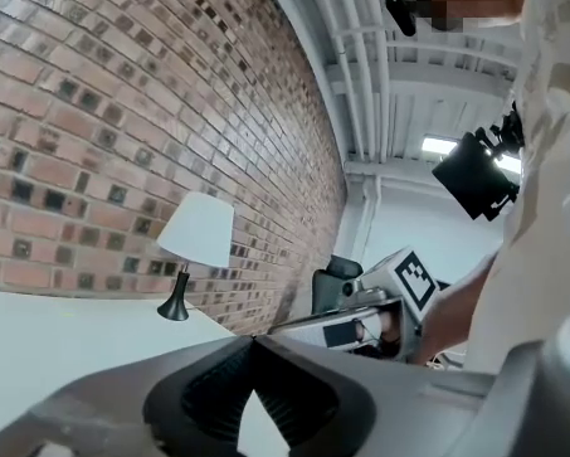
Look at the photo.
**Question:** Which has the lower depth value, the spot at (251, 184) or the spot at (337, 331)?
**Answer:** The spot at (337, 331) is the nearer one.

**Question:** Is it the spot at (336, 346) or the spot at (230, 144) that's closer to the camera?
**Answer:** The spot at (336, 346) is nearer the lens.

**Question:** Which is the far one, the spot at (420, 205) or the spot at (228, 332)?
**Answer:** That would be the spot at (420, 205).

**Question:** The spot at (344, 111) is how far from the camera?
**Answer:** It's roughly 79.0 in from the lens.

